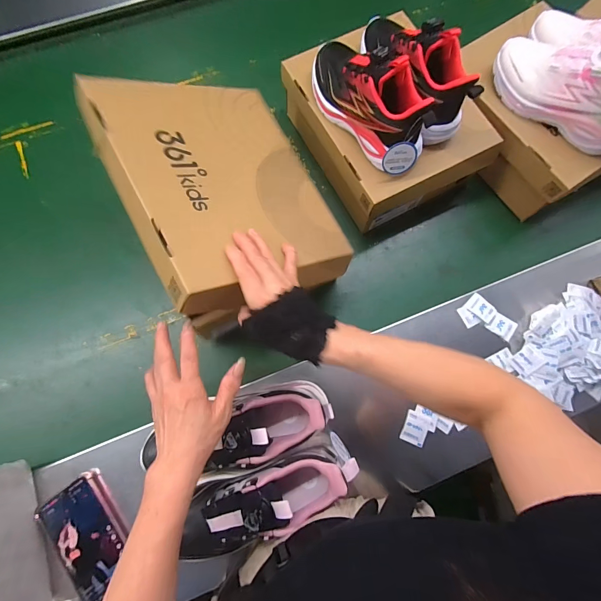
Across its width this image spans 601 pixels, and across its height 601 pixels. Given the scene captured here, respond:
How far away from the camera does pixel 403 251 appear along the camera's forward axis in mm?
597

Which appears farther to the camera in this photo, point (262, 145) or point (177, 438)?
point (262, 145)

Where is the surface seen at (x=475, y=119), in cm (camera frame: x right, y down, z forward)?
(27.9, -28.9, 53.0)

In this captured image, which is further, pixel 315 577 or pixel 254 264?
pixel 254 264

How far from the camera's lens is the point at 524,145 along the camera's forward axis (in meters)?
0.525

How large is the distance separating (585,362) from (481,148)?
363 mm

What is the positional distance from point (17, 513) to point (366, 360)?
497 mm

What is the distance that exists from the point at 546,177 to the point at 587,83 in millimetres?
124

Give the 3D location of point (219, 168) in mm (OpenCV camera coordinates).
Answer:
(-103, -168, 422)

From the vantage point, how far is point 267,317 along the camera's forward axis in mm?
329

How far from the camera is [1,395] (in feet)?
1.768

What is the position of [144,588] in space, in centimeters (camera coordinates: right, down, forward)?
(-12.9, 23.7, 27.3)

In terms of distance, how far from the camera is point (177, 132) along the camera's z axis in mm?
417

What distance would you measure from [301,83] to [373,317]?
40.5 centimetres

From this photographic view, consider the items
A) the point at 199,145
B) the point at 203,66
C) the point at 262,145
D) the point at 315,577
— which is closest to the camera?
the point at 315,577

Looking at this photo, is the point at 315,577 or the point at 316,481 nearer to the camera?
the point at 315,577

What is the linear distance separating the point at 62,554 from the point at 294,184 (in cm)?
59.4

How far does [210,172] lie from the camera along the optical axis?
16.24 inches

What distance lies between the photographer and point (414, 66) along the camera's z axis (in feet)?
1.471

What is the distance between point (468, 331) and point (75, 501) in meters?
0.632

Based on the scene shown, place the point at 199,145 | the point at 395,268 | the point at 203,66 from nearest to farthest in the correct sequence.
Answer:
the point at 199,145, the point at 395,268, the point at 203,66

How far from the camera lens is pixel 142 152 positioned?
1.227ft

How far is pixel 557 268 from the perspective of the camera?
2.272 feet
